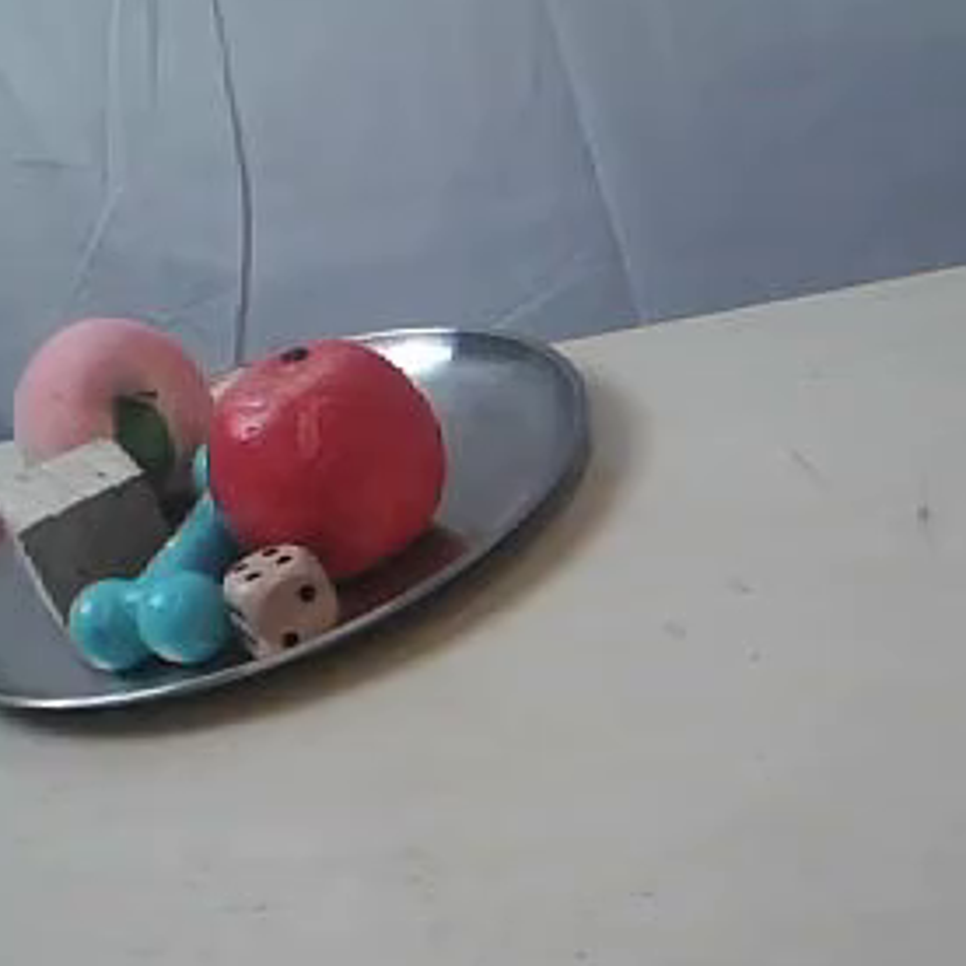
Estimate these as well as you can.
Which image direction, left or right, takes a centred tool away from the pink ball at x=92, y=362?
right
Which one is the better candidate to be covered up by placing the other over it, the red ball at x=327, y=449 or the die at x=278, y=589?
the die
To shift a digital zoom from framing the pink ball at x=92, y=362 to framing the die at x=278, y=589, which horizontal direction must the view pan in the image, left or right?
right
